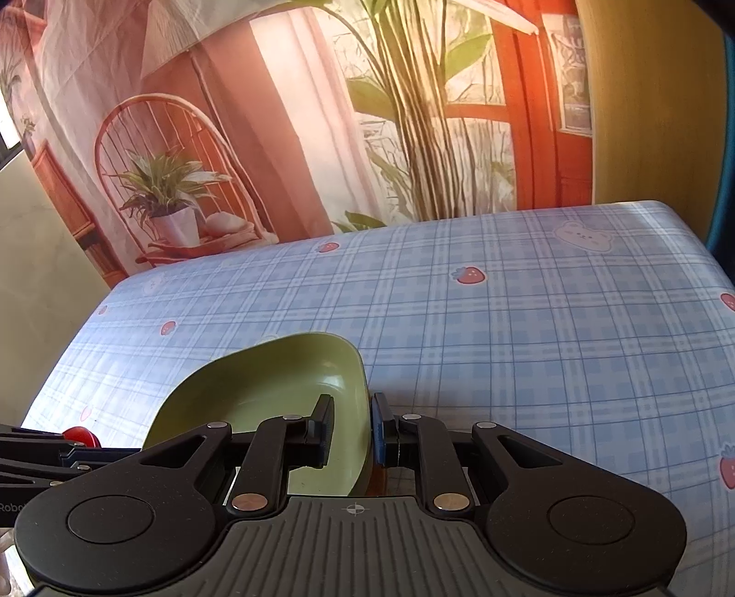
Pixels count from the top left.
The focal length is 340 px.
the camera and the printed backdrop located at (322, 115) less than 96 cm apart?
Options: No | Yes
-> Yes
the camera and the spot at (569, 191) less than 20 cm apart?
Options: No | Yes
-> No
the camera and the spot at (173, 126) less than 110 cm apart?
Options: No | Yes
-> Yes
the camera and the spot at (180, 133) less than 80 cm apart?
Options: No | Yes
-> Yes
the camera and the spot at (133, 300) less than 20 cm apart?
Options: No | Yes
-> No
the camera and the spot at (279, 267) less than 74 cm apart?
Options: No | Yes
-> Yes
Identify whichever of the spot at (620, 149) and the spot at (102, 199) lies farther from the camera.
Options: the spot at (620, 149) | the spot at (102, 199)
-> the spot at (102, 199)
